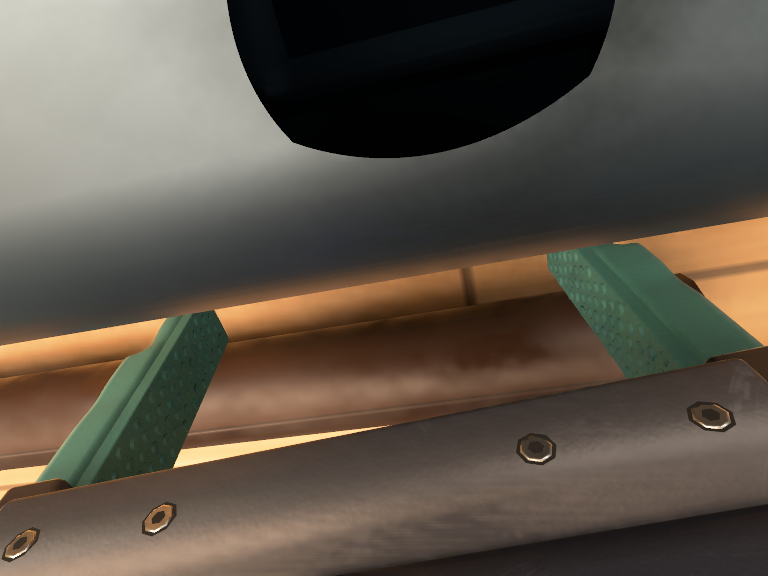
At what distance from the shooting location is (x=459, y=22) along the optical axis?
0.11m

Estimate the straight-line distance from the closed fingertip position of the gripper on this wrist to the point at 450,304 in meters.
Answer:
0.06

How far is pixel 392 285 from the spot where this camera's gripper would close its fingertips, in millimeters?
45

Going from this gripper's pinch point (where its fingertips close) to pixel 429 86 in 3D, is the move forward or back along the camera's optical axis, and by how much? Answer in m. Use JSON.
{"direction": "back", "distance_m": 0.048}

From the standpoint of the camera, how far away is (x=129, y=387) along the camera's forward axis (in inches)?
4.49

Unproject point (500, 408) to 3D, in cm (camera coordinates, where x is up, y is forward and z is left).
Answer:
(-1.7, 6.4, -1.6)

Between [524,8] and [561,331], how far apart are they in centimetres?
10.3

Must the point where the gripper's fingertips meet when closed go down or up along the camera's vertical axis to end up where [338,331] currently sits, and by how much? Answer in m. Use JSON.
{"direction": "down", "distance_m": 0.020}

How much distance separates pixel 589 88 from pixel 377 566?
0.167 ft

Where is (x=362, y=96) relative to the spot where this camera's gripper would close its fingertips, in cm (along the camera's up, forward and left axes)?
(4.4, -4.1, 0.3)

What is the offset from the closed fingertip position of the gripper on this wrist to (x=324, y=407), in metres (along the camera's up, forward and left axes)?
(-0.048, 0.025, 0.020)

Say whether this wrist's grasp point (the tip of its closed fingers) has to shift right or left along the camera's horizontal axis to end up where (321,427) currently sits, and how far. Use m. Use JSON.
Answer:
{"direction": "left", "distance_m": 0.022}

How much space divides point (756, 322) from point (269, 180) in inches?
9.44

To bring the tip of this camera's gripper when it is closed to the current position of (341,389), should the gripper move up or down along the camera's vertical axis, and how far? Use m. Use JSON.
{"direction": "down", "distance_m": 0.041}

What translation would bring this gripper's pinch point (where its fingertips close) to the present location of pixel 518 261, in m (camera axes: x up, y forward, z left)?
(0.008, 0.035, -0.057)

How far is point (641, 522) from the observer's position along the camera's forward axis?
48mm

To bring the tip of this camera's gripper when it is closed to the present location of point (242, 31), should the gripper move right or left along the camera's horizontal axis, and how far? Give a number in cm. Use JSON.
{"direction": "left", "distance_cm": 3.2}

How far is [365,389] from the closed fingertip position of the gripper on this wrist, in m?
0.05

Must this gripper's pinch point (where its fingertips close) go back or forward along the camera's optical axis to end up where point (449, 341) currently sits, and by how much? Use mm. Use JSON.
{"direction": "forward", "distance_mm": 19}

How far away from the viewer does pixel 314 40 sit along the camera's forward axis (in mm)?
115
